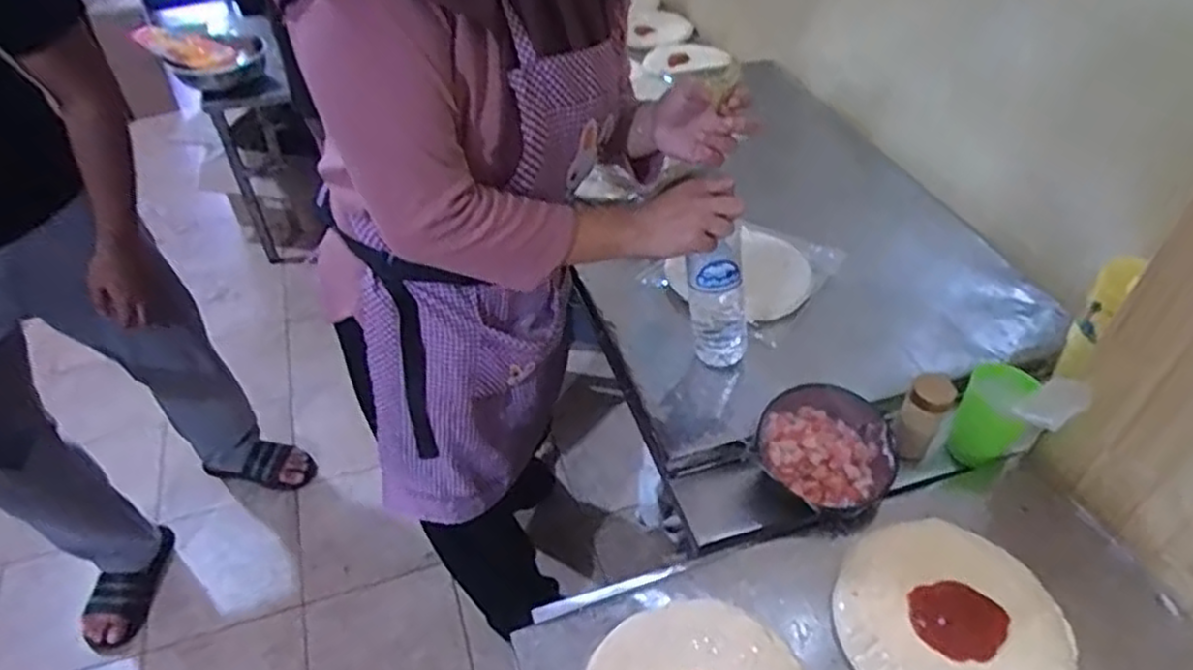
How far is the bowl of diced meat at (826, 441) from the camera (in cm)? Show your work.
Endpoints: (753, 449), (893, 449)
Actual size ≈ 15.4 cm
Size in the image = 893 - 753 = 140 px
Focal length ≈ 750 px
Distance = focal length * actual size / size in the image = 750 * 15.4 / 140 = 82.5 cm
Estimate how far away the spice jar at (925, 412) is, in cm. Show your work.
Endpoints: (944, 374), (902, 460)
Actual size ≈ 10.9 cm
Size in the image = sqrt((944 - 902)^2 + (460 - 374)^2) = 96 px
Distance = focal length * actual size / size in the image = 750 * 10.9 / 96 = 85.2 cm
